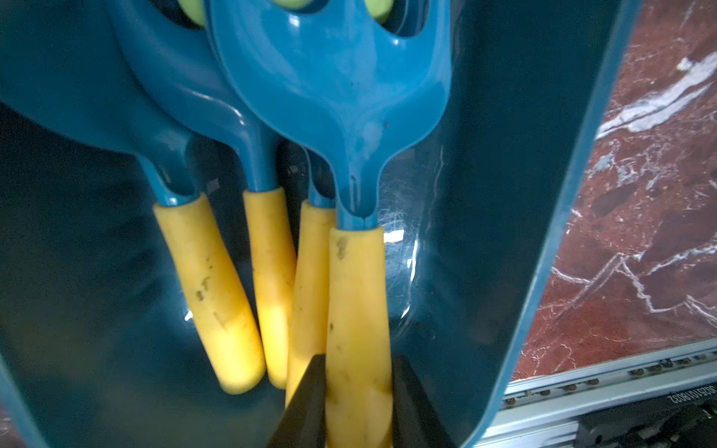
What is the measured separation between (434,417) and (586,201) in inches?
6.30

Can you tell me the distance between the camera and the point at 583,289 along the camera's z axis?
0.576 ft

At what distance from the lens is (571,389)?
232mm

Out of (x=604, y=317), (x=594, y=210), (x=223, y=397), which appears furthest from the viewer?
(x=604, y=317)

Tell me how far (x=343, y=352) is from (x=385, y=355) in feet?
0.04

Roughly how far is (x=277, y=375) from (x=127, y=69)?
0.12 metres

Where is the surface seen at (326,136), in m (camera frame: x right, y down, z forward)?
(-0.009, -0.024, 0.074)

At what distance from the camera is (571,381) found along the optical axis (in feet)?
0.74

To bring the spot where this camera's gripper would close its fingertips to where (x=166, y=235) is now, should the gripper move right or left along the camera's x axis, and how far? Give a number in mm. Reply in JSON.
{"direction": "left", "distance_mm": 70}

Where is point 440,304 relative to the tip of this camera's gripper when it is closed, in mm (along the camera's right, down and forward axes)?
(44, -10, 37)

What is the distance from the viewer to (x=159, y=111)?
0.08m

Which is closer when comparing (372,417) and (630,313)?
(372,417)

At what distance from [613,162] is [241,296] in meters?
0.21

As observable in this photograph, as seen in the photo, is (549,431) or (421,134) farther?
(549,431)

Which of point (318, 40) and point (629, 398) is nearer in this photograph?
point (318, 40)

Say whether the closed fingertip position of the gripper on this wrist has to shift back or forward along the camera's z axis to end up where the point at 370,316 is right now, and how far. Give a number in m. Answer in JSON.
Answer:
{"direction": "back", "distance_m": 0.021}

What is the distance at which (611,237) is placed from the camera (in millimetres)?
164

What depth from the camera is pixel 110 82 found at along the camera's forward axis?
0.07 m

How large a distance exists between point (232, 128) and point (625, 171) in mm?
212

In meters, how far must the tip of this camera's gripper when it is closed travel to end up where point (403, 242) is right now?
0.07

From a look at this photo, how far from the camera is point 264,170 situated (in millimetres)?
99

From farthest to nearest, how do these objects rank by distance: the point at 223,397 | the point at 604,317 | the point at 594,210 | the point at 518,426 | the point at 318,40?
the point at 518,426 > the point at 604,317 > the point at 594,210 > the point at 223,397 > the point at 318,40

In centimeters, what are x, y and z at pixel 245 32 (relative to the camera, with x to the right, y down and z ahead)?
(-2.8, -4.4, 6.2)

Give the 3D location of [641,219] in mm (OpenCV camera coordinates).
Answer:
(183, -2, 162)

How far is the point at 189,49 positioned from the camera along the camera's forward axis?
0.07 metres

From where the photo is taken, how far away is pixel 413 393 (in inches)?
2.81

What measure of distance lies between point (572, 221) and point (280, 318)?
17.9cm
